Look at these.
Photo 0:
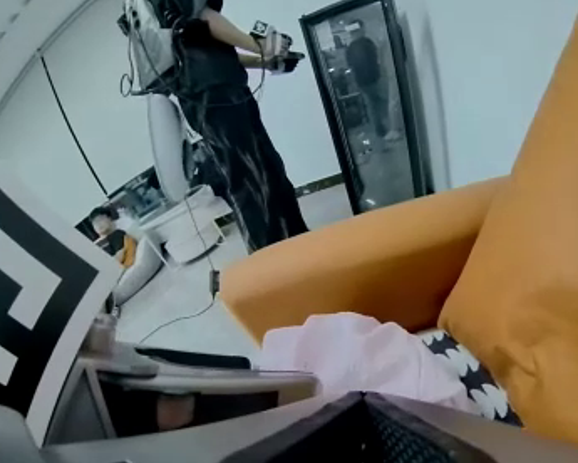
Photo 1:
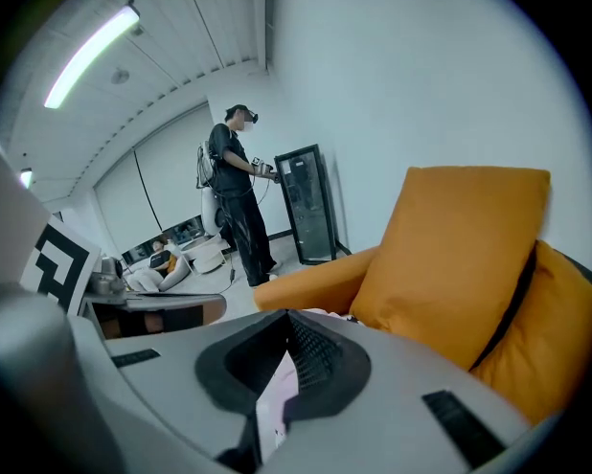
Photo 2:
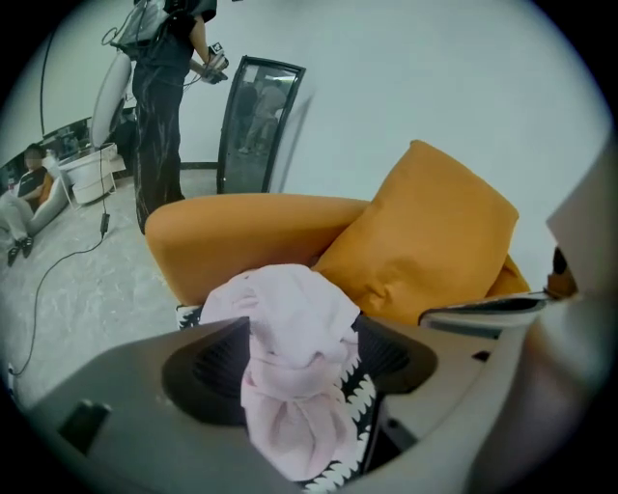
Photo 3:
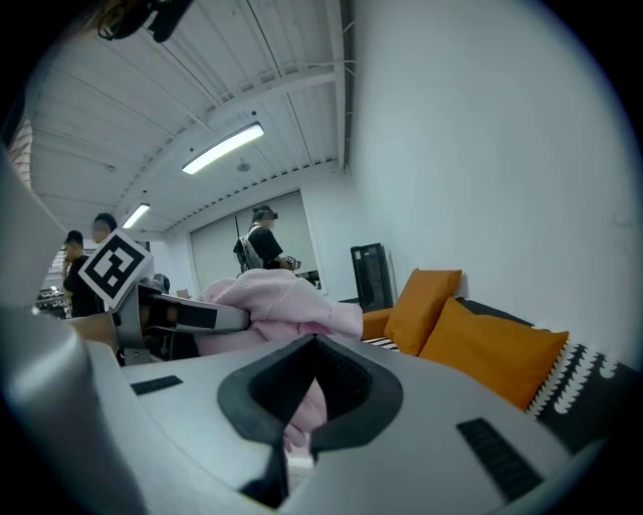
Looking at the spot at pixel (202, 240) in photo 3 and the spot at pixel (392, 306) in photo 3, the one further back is the spot at pixel (202, 240) in photo 3.
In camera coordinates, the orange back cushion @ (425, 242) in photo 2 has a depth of 0.7 feet.
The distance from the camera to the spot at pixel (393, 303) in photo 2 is 0.7 feet.
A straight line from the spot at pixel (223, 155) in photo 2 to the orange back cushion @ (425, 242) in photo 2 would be 3.8 feet long.
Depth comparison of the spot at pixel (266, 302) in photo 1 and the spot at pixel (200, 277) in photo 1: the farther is the spot at pixel (200, 277) in photo 1.
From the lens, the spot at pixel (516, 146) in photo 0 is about 1.6 feet away.
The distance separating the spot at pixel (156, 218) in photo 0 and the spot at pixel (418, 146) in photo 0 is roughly 5.7 feet.
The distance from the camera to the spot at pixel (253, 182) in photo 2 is 3.1 feet.
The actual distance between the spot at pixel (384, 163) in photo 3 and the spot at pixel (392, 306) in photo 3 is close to 5.7 feet.
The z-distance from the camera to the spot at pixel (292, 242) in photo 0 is 1.1 feet.
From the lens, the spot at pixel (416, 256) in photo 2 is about 0.7 feet away.
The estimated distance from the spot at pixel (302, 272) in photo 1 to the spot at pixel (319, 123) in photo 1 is 4.0 feet.
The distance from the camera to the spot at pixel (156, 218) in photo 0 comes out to 6.1 feet.
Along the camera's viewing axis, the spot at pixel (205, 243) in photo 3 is 11.5 feet out.
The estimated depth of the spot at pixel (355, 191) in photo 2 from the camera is 2.1 feet.
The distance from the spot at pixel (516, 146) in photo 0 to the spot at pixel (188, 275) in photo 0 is 6.8 feet.
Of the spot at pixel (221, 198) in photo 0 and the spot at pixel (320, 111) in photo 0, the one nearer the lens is the spot at pixel (320, 111) in photo 0.
